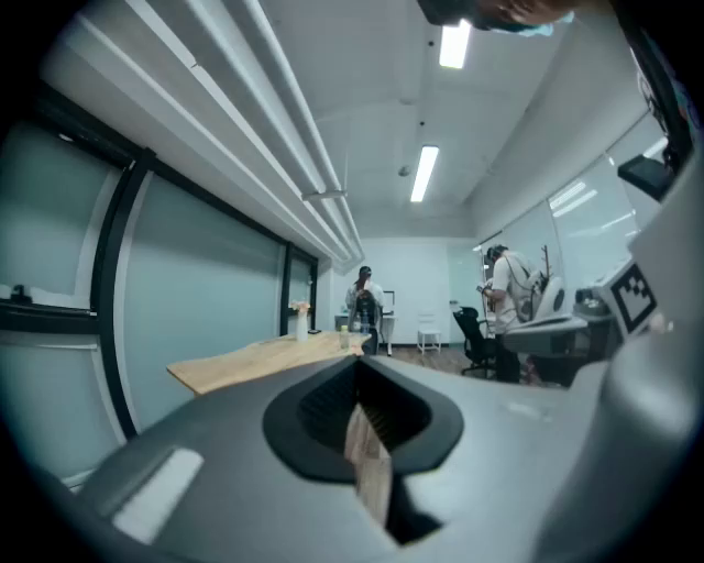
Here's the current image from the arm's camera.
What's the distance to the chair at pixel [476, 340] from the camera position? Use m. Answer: 1.823
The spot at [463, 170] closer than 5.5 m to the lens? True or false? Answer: true
